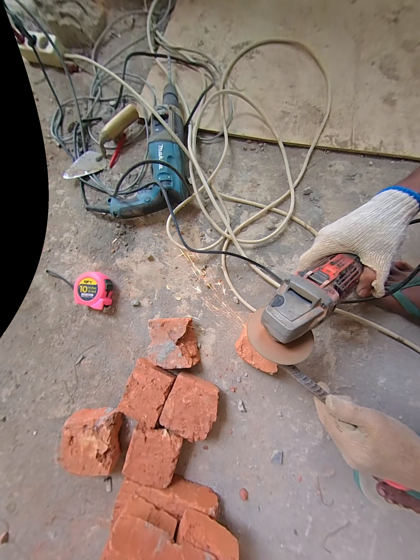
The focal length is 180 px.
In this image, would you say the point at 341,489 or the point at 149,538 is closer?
the point at 149,538

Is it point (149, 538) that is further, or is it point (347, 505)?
point (347, 505)

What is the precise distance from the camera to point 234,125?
1.628 ft

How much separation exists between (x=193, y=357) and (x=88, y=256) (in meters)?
0.382

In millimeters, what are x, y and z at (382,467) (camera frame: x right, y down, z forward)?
(213, 231, 223)

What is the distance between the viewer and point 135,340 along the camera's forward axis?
449 mm

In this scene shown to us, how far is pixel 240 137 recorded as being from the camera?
1.640ft

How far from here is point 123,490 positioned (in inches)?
13.82

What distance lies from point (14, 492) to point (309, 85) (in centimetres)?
120.0

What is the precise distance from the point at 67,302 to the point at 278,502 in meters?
0.652

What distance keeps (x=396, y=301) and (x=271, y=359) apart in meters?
0.355

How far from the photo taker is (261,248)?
1.518 feet

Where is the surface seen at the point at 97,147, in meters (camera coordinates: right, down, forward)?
(-0.325, -0.381, 0.519)

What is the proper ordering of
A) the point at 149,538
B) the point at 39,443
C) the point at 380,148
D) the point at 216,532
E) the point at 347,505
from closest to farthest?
the point at 149,538 → the point at 216,532 → the point at 347,505 → the point at 39,443 → the point at 380,148

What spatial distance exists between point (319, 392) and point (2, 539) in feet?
2.272

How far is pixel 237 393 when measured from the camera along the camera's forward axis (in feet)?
1.357

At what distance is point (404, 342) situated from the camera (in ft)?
1.306

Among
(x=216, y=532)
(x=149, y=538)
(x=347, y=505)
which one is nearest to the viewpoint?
(x=149, y=538)

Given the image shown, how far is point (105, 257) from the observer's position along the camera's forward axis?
480mm

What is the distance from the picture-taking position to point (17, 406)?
0.424 m

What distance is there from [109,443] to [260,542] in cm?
36.2

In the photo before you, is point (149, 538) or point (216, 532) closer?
point (149, 538)

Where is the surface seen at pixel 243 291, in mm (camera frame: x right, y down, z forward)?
(84, 30, 450)
